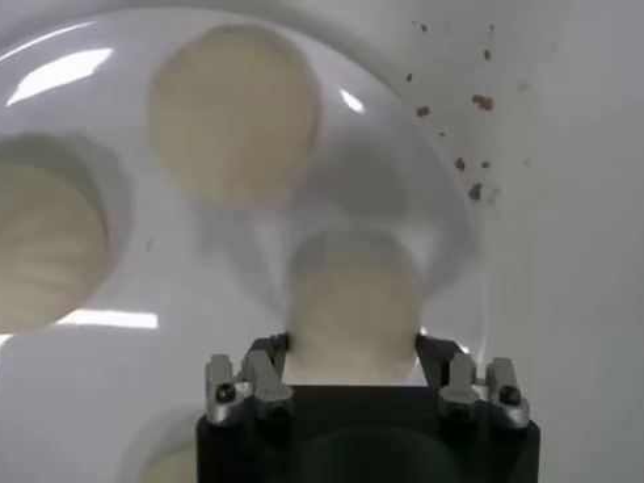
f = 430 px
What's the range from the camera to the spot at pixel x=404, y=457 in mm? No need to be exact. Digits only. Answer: 124
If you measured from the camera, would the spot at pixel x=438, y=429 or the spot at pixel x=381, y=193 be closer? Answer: spot at pixel x=438, y=429
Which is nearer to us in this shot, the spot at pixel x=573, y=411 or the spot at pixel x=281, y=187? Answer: spot at pixel x=281, y=187
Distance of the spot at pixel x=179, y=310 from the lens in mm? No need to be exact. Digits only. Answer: 236
